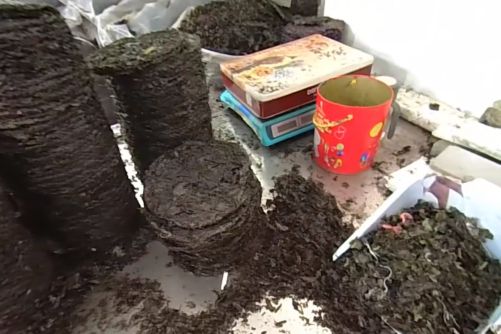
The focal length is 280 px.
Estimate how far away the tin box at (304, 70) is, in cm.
84.7
